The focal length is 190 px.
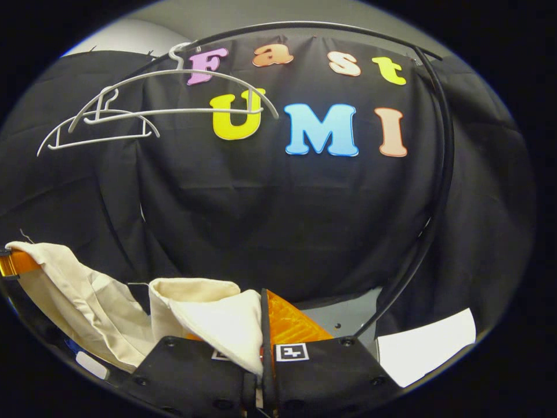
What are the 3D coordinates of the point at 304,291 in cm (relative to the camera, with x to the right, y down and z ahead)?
(20.1, 67.2, 122.5)

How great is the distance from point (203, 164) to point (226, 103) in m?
0.44

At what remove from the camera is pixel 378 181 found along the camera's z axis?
2.797 ft

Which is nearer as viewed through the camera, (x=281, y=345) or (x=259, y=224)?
(x=281, y=345)

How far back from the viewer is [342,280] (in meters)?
1.14

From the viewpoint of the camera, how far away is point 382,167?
0.82 metres

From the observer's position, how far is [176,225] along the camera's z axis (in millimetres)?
1149

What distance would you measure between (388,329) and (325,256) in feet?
3.08

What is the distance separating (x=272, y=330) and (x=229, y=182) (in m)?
0.97

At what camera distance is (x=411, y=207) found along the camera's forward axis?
0.86 m

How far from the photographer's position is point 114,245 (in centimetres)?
89.9

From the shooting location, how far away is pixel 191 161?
96.8cm

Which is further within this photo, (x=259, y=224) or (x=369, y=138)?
(x=259, y=224)

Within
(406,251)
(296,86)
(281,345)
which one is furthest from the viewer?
(406,251)

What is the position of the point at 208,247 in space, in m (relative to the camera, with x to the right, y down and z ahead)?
(-0.478, 0.296, 1.181)

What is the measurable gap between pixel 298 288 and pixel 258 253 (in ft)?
1.41

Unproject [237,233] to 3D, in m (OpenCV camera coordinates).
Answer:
(-0.246, 0.170, 1.097)

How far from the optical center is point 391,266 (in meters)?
1.04

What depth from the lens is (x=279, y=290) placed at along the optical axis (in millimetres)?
1261

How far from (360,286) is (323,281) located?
1.019 feet

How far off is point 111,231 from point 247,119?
120.7 centimetres

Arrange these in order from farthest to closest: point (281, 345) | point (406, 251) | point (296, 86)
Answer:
point (406, 251) → point (296, 86) → point (281, 345)

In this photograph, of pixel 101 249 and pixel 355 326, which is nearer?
pixel 101 249
